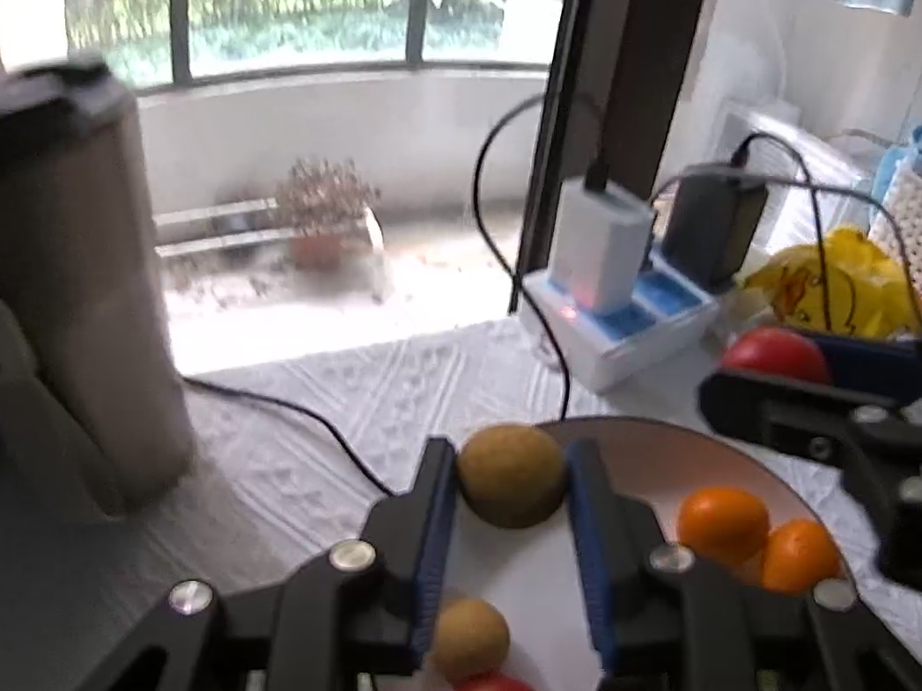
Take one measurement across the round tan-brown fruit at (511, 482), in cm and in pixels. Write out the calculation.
Physical size ≈ 2.3 cm
Edges: (511, 423), (511, 530)
Size in pixels = 530 - 423 = 107 px
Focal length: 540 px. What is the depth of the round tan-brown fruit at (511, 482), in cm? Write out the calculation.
Depth = focal length · physical size / size in pixels = 540 · 2.3 / 107 = 11.6 cm
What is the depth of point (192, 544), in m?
0.17
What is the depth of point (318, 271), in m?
1.53
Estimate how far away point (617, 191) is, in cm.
26.5
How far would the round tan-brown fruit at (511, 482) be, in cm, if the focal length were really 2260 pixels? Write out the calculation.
Depth = focal length · physical size / size in pixels = 2260 · 2.3 / 107 = 48.6 cm
